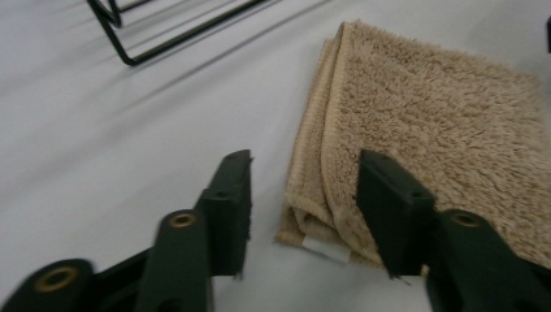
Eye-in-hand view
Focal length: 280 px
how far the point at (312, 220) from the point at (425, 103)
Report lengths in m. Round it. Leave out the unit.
0.09
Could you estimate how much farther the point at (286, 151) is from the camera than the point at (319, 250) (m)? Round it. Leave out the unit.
0.02
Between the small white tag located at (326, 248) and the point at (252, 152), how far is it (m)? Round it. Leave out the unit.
0.06
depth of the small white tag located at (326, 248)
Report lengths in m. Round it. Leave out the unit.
0.12
